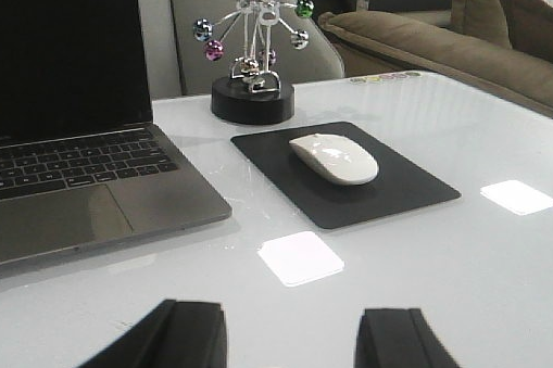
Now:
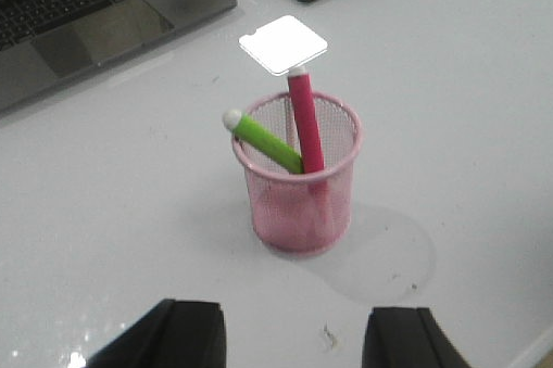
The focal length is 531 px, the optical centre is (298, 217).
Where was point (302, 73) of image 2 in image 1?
out of view
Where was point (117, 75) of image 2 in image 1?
[21, 285]
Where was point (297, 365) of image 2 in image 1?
out of view
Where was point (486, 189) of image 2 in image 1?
out of view
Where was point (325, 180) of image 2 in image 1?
out of view
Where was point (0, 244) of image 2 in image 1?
out of view
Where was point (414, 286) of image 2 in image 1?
out of view
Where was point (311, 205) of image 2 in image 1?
out of view
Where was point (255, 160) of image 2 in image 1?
out of view
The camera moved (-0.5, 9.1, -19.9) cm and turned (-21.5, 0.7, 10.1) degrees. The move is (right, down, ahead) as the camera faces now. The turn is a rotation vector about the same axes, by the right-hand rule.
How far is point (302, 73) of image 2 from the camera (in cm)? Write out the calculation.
Same point in image 1: out of view, so can't triangulate
Estimated depth ~ 36.6 cm
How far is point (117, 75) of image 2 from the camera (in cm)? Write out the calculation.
Same point in image 1: (21, 285)
Lens distortion: small
Without the rotation = (21, 285) rotated by (21.5, -0.7, -10.1) degrees = (10, 133)
Shift in x = 10 - 117 = -107 px
Pixels from centre = 10 - 298 = -288 px
Depth = (focal length * move right - pixels from centre * move ahead) / shift = (531 * (-0.5) - (-288) * (-19.9)) / (-107) = (-265.5 - 5731.2) / (-107) = -5996.7 / (-107) = 56.0 cm
